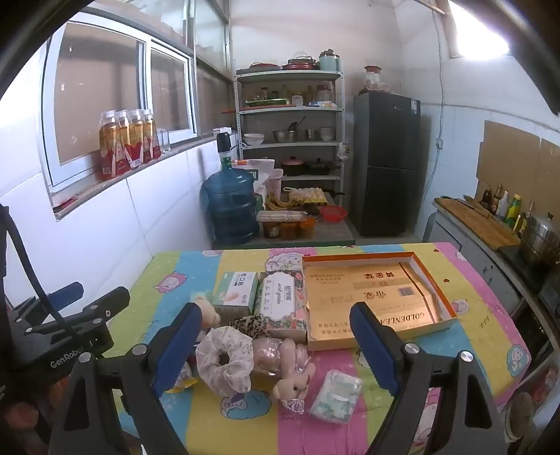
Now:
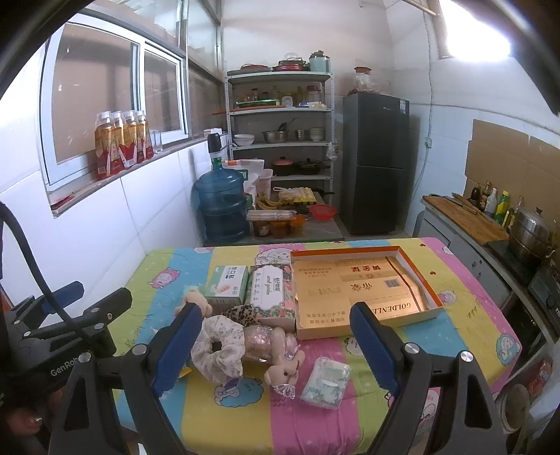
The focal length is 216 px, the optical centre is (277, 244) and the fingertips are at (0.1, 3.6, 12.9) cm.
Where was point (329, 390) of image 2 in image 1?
[340, 405]
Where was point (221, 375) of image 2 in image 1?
[227, 389]
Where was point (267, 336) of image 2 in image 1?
[277, 349]
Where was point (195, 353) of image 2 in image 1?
[201, 365]
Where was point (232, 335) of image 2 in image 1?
[241, 349]
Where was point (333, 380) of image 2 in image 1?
[343, 395]
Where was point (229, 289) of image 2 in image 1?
[238, 298]
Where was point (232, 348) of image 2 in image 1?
[241, 364]
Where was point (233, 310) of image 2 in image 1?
[242, 321]
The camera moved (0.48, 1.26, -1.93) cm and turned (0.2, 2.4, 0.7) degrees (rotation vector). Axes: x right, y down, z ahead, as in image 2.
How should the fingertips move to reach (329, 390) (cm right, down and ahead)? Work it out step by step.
Match in image 1: (340, 405)
Lens distortion: too large to triangulate
Depth by eye ≈ 23.9 cm
Right of the camera ≈ 7.2 cm
Down from the camera ≈ 19.9 cm
Offset = (right, down, depth) - fingertips = (7.2, 19.9, 23.9) - (0.1, 3.6, 12.9) = (7.1, 16.3, 11.0) cm
If I closed now, would that point be between the fingertips? no
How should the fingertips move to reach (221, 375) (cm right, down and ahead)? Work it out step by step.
Match in image 1: (227, 389)
Lens distortion: too large to triangulate
Depth by eye ≈ 23.9 cm
Right of the camera ≈ -7.5 cm
Down from the camera ≈ 17.2 cm
Offset = (right, down, depth) - fingertips = (-7.5, 17.2, 23.9) - (0.1, 3.6, 12.9) = (-7.6, 13.6, 11.0) cm
If I closed now, would that point be between the fingertips? no
